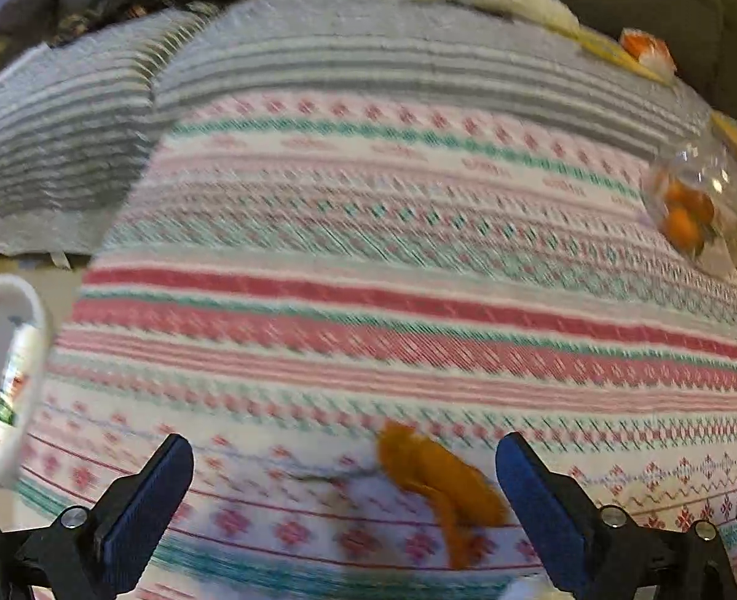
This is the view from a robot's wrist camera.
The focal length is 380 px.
In the depth comparison of the point at (626,195) and the point at (274,194), the closer one is the point at (274,194).
The point at (177,444) and the point at (583,334) sit about 0.218 metres from each other.
By my estimate, the point at (434,250) is 0.229 metres from the camera.
